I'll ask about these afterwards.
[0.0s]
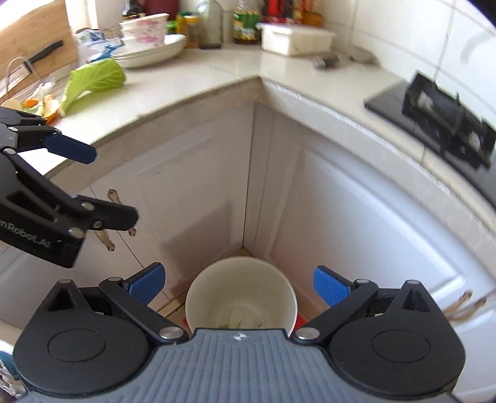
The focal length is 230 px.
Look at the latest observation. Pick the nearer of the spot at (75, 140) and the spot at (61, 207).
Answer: The spot at (61, 207)
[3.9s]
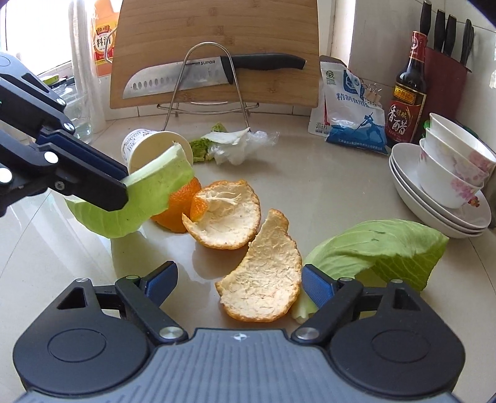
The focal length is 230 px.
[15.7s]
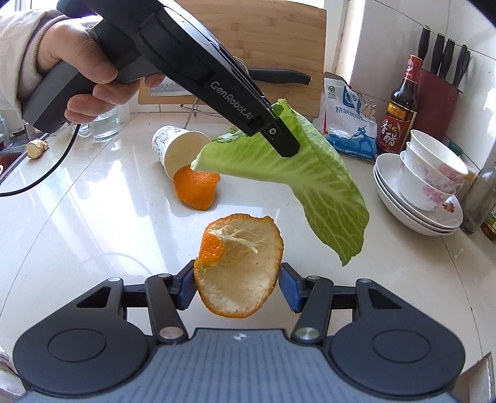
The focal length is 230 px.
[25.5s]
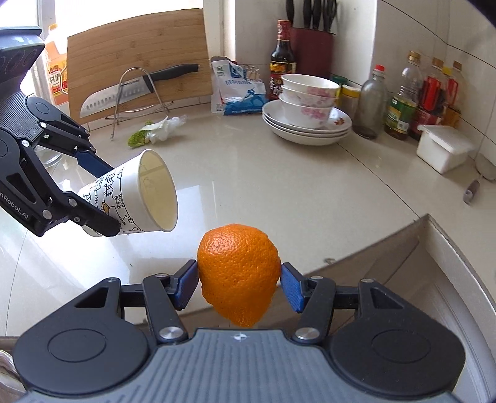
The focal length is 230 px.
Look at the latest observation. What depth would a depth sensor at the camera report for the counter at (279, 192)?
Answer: 313mm
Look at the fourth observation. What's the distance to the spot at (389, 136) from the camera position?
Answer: 478mm
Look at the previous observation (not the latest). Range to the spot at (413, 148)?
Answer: 245mm
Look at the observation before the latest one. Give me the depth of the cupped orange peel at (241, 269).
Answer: 126mm
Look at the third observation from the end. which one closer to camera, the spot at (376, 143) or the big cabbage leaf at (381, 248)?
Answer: The big cabbage leaf at (381, 248)
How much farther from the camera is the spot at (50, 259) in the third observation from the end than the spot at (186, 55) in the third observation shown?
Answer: 101mm
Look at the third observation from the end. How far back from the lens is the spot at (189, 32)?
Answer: 282mm
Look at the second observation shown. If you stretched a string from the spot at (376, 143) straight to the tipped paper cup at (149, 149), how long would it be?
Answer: 341mm
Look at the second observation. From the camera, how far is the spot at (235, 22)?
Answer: 279mm
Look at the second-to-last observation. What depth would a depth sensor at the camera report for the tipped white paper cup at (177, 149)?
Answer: 271mm
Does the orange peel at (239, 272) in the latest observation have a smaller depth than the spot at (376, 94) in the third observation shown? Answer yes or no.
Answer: Yes
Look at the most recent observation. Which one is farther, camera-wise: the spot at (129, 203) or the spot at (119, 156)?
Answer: The spot at (119, 156)
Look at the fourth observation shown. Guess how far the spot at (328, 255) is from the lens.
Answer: 238mm
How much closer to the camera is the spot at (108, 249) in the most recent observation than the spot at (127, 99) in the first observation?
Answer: 51mm
